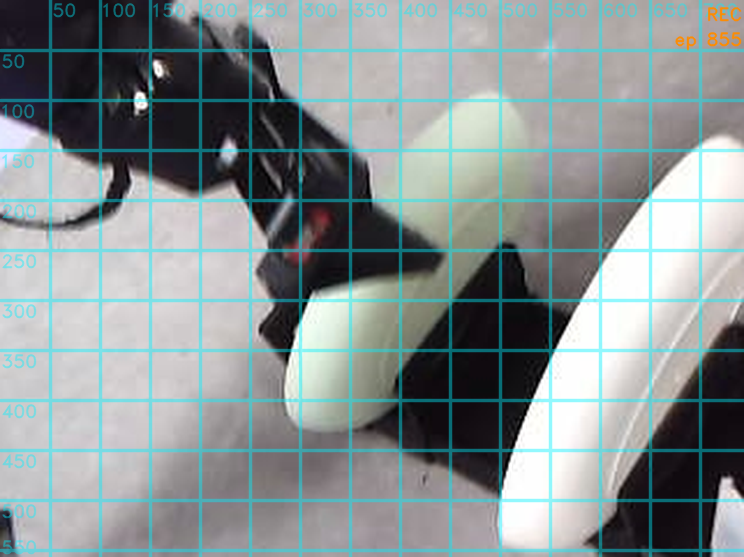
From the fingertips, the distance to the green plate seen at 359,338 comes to 34 centimeters.
